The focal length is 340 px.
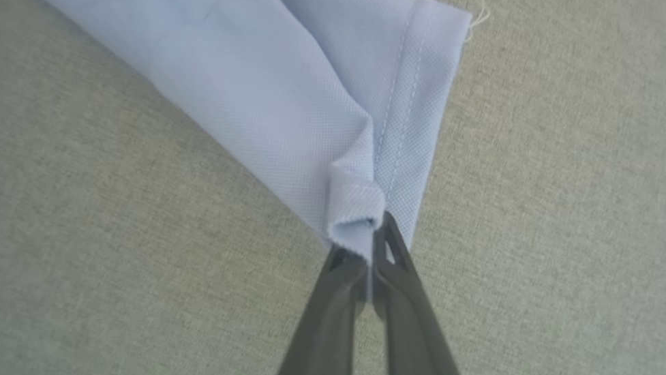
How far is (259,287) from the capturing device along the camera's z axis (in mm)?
154

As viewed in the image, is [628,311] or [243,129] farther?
[628,311]

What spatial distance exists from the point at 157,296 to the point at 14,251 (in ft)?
0.22

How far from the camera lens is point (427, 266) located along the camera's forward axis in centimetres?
15.6

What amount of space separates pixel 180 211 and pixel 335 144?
0.08m

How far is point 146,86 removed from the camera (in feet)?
0.53

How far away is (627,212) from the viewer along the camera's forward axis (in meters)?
0.17

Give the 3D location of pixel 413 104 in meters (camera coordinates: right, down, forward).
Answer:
(0.035, -0.035, 0.142)

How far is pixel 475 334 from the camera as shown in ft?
0.51

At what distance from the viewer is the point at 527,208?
16.3 cm

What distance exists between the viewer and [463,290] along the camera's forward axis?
157 mm

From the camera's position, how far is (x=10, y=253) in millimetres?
152

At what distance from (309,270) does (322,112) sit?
0.233 ft

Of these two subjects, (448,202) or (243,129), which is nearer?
(243,129)

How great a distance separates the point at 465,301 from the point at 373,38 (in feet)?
0.42

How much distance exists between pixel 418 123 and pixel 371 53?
36 millimetres

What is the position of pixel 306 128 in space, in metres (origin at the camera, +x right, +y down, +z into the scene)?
(-0.010, -0.024, 0.137)

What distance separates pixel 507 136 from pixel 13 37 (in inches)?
9.57

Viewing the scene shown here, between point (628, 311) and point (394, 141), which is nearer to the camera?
point (394, 141)

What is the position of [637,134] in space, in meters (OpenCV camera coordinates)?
(0.172, -0.030, 0.176)

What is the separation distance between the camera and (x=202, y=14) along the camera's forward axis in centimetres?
15.0
